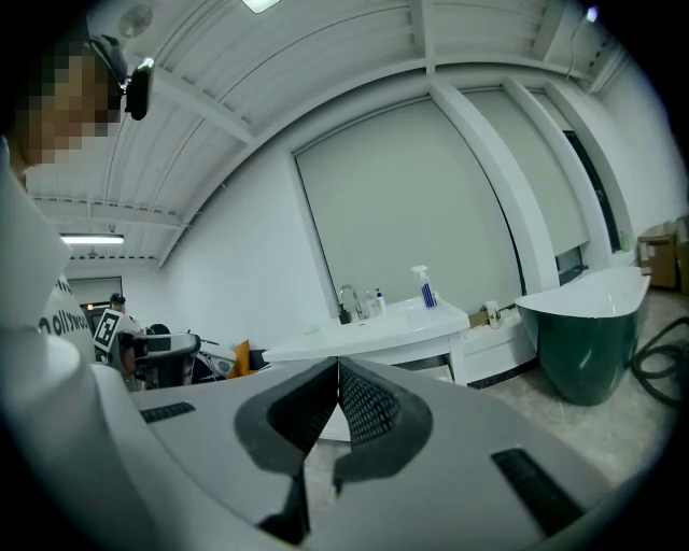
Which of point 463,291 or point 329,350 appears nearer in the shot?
point 329,350

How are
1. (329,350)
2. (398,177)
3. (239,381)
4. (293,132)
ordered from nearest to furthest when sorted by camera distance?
1. (239,381)
2. (329,350)
3. (398,177)
4. (293,132)

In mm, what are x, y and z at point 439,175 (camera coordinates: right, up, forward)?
(797, 827, 1059)

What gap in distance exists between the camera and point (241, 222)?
5.142 ft

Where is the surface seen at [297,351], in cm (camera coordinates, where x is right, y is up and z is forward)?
(-20.3, -34.6, 73.0)

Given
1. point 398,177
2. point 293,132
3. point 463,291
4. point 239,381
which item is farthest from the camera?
point 293,132

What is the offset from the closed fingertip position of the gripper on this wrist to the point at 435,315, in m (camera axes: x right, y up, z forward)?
(0.420, -0.107, 0.535)

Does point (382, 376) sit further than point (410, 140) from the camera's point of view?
No

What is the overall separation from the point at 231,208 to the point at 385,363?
2147 mm

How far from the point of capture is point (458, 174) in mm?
1007

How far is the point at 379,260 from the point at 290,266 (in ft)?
2.423

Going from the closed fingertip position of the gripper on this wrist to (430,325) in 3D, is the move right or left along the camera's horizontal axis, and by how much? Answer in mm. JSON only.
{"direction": "right", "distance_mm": 333}

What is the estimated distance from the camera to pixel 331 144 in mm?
1347

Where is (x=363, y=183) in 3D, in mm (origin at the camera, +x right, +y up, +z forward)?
(197, 817, 1269)

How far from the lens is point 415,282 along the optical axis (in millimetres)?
1178

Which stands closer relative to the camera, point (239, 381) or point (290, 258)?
point (239, 381)

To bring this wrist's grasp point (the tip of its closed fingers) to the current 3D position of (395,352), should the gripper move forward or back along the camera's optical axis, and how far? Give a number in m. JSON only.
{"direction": "forward", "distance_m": 0.493}

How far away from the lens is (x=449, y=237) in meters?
1.075

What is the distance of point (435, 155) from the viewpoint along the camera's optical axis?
105.1 cm

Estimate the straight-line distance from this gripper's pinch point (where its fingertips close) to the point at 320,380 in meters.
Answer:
0.024

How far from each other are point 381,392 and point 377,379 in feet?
0.035

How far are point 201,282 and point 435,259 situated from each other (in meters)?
2.857

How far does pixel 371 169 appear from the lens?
1237 millimetres

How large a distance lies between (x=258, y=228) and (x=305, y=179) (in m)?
0.673

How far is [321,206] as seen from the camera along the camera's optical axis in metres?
1.408

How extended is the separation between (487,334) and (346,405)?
1.269m

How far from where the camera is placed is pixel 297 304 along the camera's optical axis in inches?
52.34
